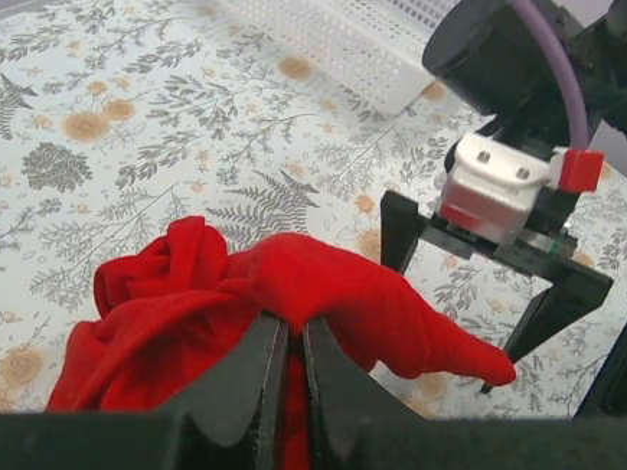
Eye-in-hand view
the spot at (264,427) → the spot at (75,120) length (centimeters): 55.0
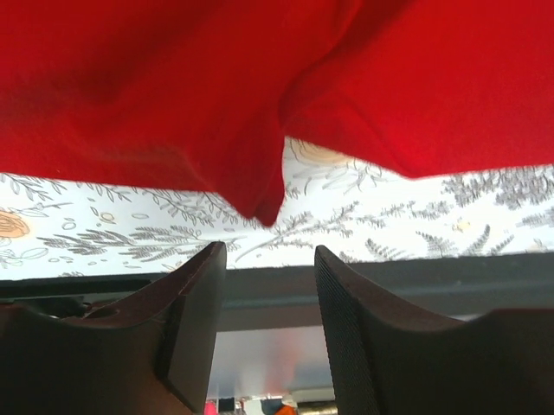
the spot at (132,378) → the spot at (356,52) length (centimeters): 10.7
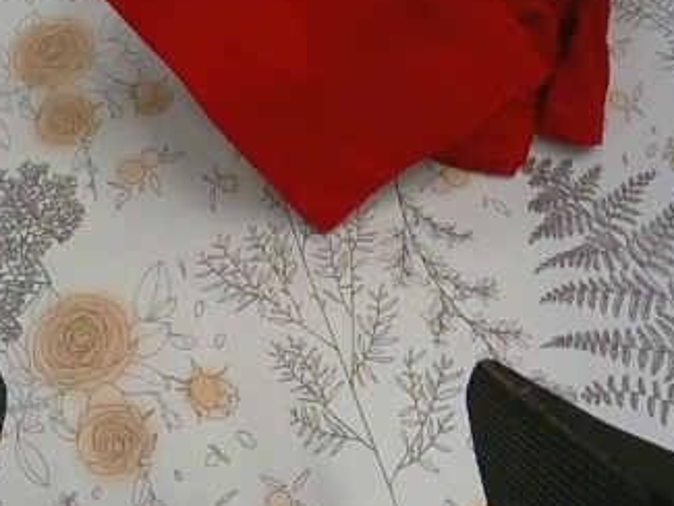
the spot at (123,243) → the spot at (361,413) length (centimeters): 11.8
